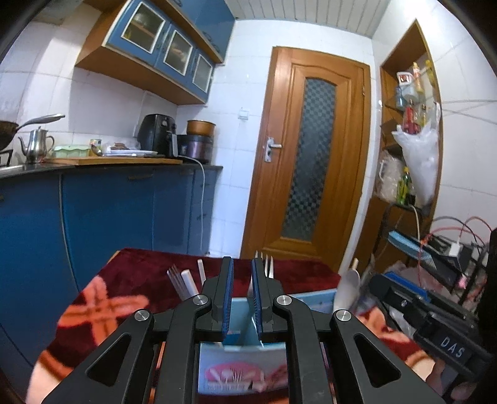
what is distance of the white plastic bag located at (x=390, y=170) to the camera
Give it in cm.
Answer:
95.2
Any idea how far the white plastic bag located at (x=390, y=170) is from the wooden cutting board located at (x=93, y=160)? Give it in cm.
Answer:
148.9
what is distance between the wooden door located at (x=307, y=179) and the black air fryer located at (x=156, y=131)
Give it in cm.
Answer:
107.1
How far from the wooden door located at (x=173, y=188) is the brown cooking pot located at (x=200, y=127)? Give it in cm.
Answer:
58.5
